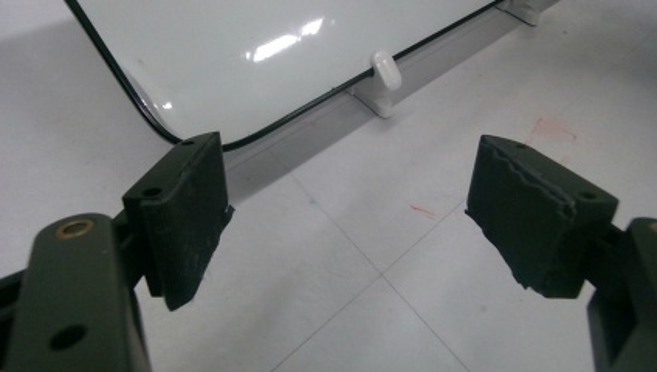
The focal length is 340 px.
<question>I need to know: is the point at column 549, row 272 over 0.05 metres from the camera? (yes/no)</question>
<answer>yes</answer>
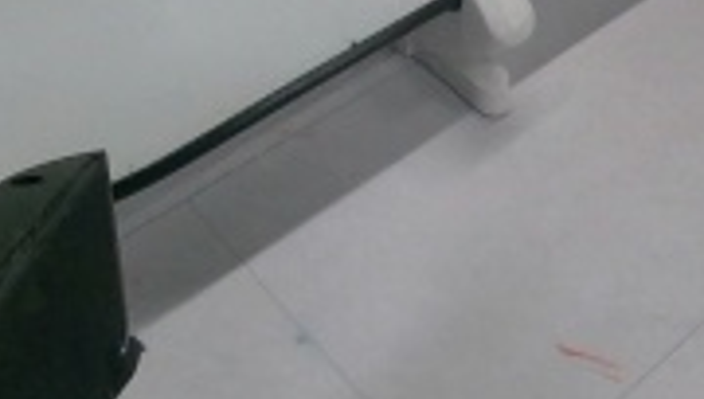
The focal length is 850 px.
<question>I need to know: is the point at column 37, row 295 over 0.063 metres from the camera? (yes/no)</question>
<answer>yes</answer>
